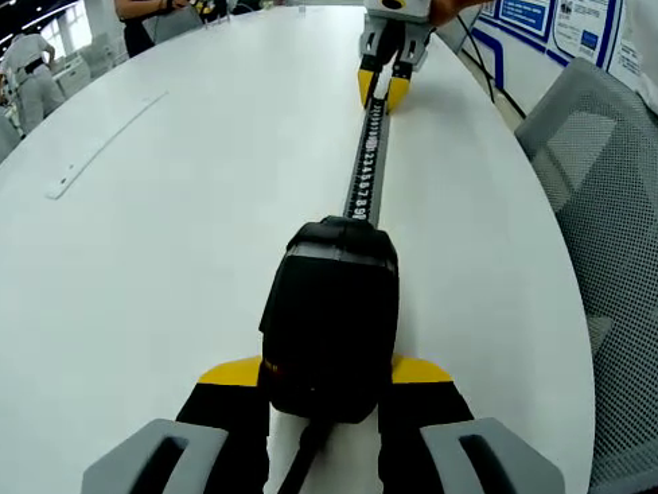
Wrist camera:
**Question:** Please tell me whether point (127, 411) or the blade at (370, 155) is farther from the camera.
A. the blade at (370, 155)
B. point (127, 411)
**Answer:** A. the blade at (370, 155)

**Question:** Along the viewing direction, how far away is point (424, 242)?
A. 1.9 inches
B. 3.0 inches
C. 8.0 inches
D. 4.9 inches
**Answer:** C. 8.0 inches

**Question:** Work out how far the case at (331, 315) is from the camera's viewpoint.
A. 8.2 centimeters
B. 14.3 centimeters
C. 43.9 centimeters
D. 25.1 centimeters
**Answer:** A. 8.2 centimeters

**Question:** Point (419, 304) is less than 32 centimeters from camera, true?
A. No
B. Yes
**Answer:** B. Yes

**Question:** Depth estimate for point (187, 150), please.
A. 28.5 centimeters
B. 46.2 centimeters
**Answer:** A. 28.5 centimeters

